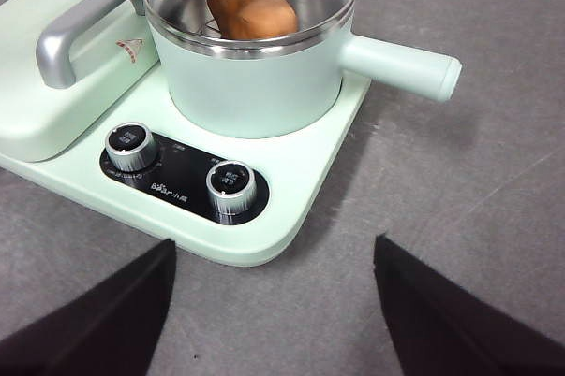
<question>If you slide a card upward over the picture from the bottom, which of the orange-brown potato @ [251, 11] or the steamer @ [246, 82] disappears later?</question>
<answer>The orange-brown potato.</answer>
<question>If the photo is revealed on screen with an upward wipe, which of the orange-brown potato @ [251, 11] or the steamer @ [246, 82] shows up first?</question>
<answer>The steamer.</answer>
